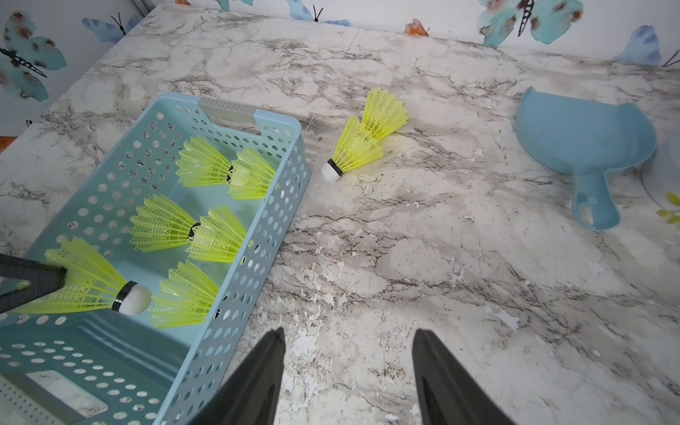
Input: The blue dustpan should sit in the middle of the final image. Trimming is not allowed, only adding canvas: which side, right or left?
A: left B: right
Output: B
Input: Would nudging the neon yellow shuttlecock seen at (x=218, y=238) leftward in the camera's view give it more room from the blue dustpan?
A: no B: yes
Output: B
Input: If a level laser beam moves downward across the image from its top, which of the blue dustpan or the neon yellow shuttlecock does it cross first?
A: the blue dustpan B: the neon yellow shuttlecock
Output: A
